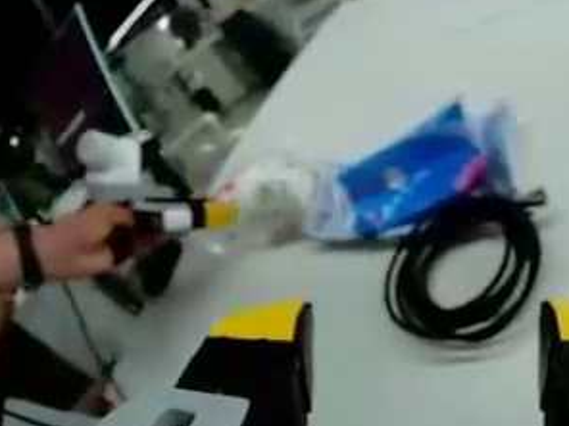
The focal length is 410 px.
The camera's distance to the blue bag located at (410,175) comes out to 0.336 metres.
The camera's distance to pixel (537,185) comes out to 0.258 metres.
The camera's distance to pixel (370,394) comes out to 0.253 metres.
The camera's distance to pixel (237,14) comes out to 3.355 metres.
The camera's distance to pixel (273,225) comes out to 0.432 metres.
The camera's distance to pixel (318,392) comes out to 0.284 metres.
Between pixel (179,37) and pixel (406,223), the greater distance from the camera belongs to pixel (179,37).
